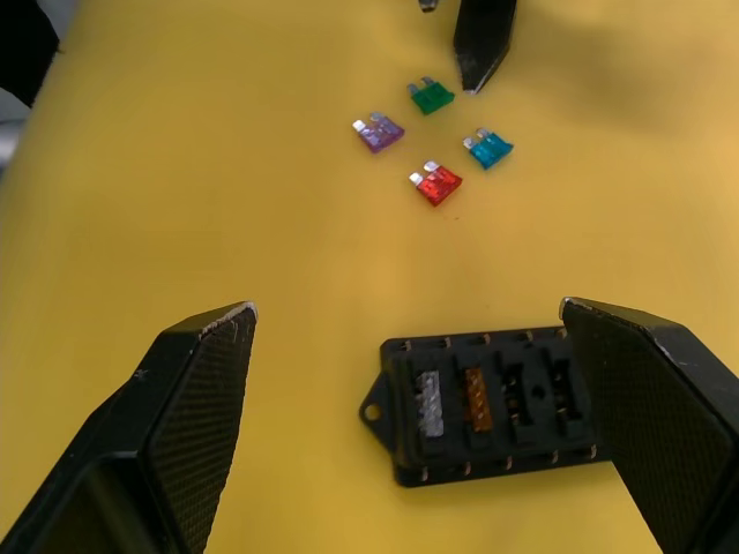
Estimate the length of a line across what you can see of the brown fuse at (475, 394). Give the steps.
True span: about 2.0 cm
Endpoints: (471, 369), (483, 431)
Span in the image = sqrt((483 - 471)^2 + (431 - 369)^2) = 63 px
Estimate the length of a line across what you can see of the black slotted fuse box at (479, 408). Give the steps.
True span: about 4.7 cm
Endpoints: (471, 334), (488, 476)
Span in the image = sqrt((488 - 471)^2 + (476 - 334)^2) = 143 px
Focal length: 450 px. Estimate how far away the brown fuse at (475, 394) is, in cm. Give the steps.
Distance = focal length * true span / span in the image = 450 * 2.0 / 63 = 14.3 cm
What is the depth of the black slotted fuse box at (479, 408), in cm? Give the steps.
Distance = focal length * true span / span in the image = 450 * 4.7 / 143 = 14.8 cm
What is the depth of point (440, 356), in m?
0.157
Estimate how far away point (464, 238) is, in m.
0.195
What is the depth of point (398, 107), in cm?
21.6
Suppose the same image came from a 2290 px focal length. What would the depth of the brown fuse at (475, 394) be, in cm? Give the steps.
Distance = focal length * true span / span in the image = 2290 * 2.0 / 63 = 72.7 cm
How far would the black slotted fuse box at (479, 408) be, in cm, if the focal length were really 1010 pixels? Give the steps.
Distance = focal length * true span / span in the image = 1010 * 4.7 / 143 = 33.2 cm
